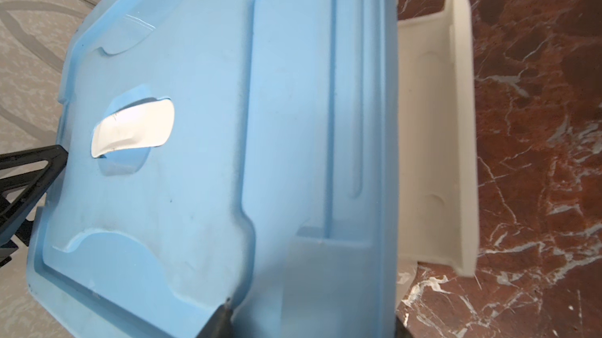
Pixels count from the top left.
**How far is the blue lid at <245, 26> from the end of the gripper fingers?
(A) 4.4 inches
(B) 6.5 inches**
(A)

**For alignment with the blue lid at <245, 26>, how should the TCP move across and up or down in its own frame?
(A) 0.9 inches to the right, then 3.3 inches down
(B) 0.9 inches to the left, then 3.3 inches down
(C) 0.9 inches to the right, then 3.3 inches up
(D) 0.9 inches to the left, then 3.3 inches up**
(D)

